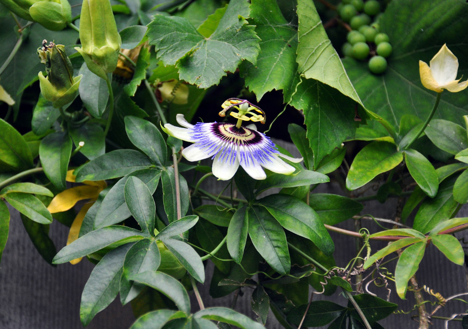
What distance is the green leaf located at 97,242 from the camera at in cm? No need to be exact.
Answer:
about 28 cm
Can you estimate how far the green stem located at 110,106 is from the yellow leaf located at 77,228 in cm? No need to be exact.
Answer:
about 8 cm
The green unopened bud located at 57,75 is how far from the camera in cm? No need to be exact.
Answer:
about 32 cm
In this photo, does the green stem located at 110,106 lie less than 60 cm from the point the shot was taken from?
Answer:
yes
Camera-to-point at 75,1 range in cm? No need to be exact.
Answer:
about 41 cm
Can you tell how far the cream colored petal located at 444,66 is from the camera in cm? No need to be exact.
Answer:
about 31 cm
